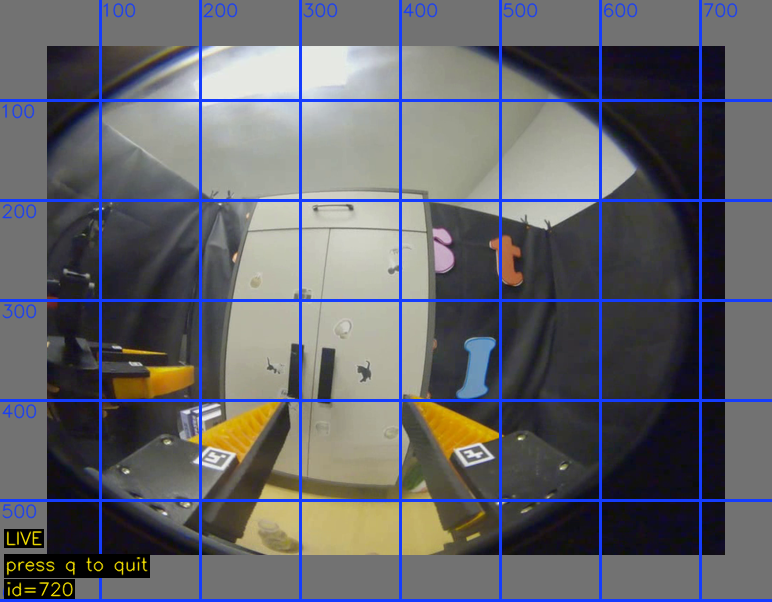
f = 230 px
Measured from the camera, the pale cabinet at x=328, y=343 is 483 mm away.
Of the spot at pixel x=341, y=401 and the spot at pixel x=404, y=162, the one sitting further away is the spot at pixel x=404, y=162.
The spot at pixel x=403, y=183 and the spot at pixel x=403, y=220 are 2126 mm apart.
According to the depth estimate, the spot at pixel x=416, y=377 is 487 mm from the camera.
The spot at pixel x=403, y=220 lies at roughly 590 mm from the camera.
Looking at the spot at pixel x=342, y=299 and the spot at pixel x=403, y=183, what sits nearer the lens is the spot at pixel x=342, y=299.
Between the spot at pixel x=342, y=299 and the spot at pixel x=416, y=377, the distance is 266 mm.
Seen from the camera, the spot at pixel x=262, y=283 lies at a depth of 504 mm.
